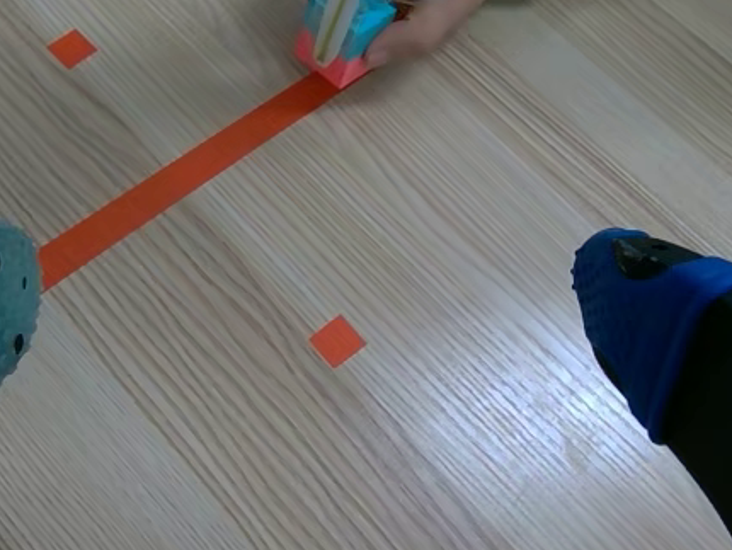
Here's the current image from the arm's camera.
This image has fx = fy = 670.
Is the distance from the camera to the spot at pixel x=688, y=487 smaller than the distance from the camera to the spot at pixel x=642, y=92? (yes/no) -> Yes.
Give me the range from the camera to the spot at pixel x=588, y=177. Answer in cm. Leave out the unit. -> 37.4
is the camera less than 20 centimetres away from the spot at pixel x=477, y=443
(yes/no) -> No.
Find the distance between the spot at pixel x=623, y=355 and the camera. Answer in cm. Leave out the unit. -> 10.0
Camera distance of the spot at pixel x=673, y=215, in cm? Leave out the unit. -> 37.2
